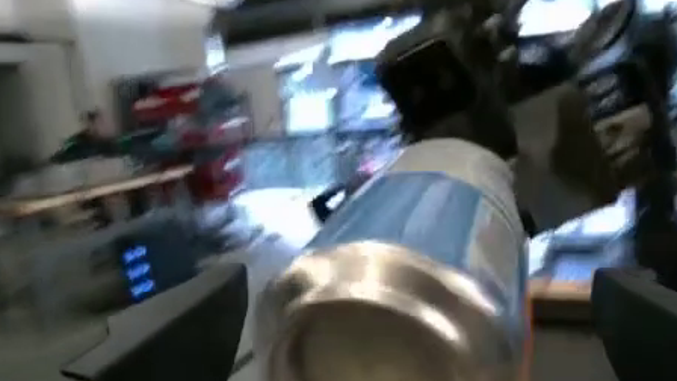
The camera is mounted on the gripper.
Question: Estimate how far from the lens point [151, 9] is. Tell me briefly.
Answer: 4.89 meters, roughly.

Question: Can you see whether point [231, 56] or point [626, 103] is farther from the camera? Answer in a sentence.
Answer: My answer is point [231, 56].

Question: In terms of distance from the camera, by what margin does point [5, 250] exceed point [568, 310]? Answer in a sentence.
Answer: That's about 2.60 meters.

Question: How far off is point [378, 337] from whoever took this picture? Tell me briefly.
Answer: Somewhere near 0.10 meters.

